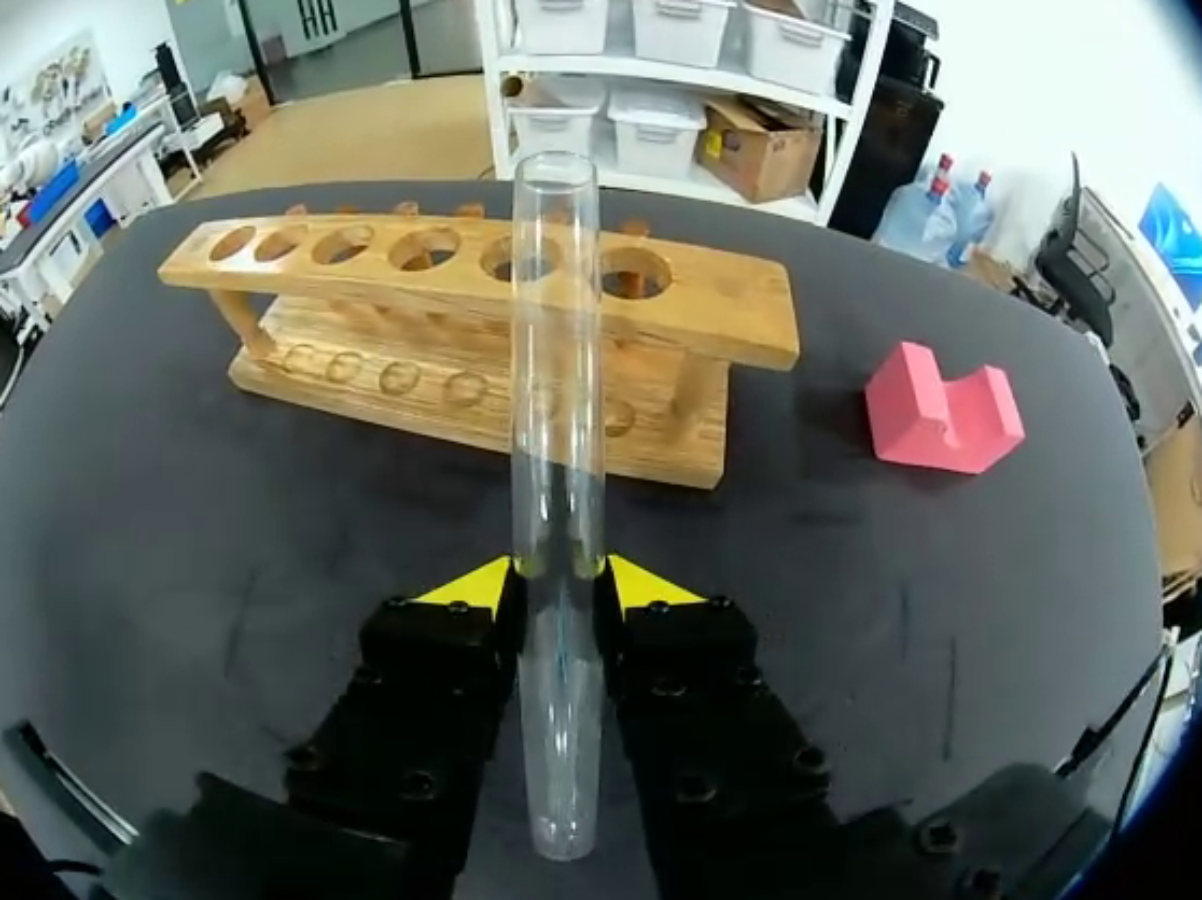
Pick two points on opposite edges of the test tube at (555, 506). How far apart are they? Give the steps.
Real span ~ 2.0 cm
Endpoints: (513, 507), (601, 506)
Apparent span = sqrt((601 - 513)**2 + (507 - 506)**2) = 88 px
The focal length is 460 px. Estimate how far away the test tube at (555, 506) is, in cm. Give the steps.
Distance from the camera = focal length * real span / apparent span = 460 * 2.0 / 88 = 10.5 cm
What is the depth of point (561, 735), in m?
0.082
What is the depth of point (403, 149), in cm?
187.2
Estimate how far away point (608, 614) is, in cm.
8.9
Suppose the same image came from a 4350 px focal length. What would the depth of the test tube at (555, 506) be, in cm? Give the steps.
Distance from the camera = focal length * real span / apparent span = 4350 * 2.0 / 88 = 98.9 cm
